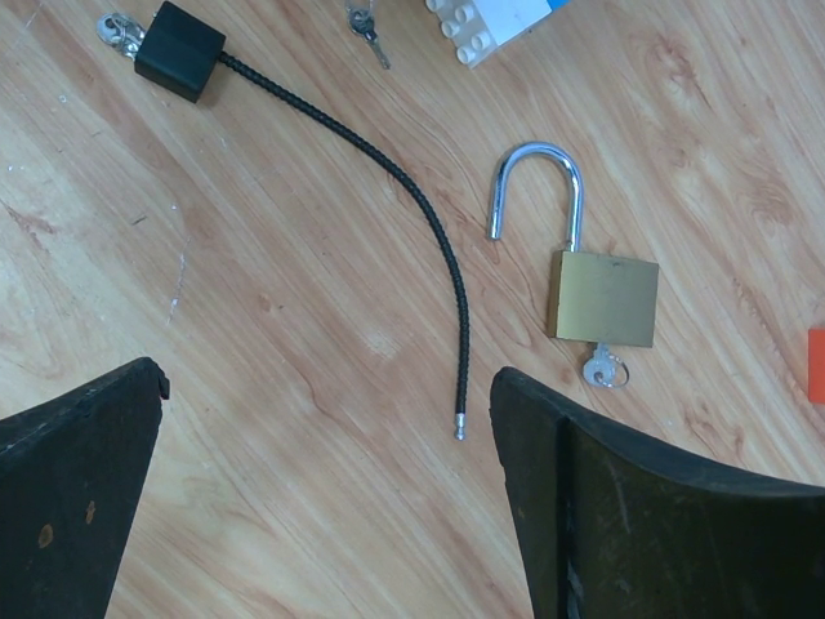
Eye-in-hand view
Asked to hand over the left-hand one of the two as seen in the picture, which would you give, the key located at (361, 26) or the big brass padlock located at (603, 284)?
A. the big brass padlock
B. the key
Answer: B. the key
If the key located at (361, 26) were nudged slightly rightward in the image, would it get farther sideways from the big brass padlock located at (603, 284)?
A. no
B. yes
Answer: A. no
